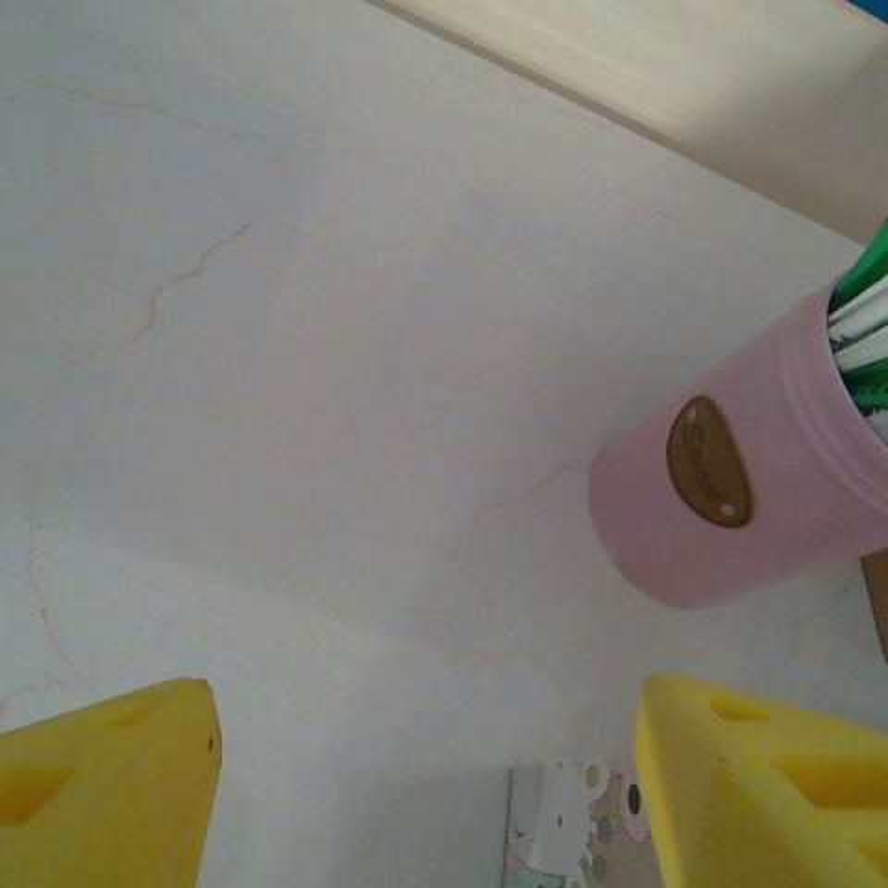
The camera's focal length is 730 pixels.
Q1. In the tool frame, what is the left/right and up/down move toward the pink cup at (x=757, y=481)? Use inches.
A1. right: 5.1 inches, down: 2.5 inches

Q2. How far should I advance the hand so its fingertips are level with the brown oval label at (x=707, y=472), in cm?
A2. about 19.8 centimetres

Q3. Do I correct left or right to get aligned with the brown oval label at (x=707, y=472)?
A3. right

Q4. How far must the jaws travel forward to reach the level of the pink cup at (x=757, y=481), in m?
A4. about 0.180 metres

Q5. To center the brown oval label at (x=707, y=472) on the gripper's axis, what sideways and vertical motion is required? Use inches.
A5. right: 4.7 inches, down: 2.7 inches

